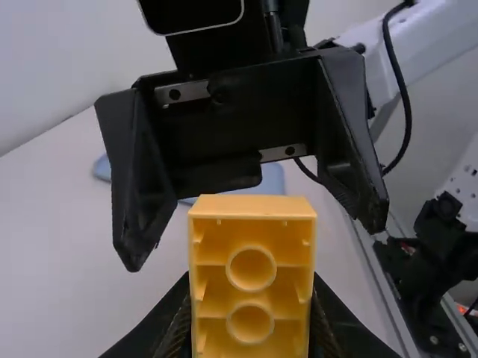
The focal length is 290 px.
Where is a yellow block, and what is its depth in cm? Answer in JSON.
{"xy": [252, 242], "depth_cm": 7.3}
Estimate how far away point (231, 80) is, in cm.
14.0
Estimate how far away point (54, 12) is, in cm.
55.1
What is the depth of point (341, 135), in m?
0.108
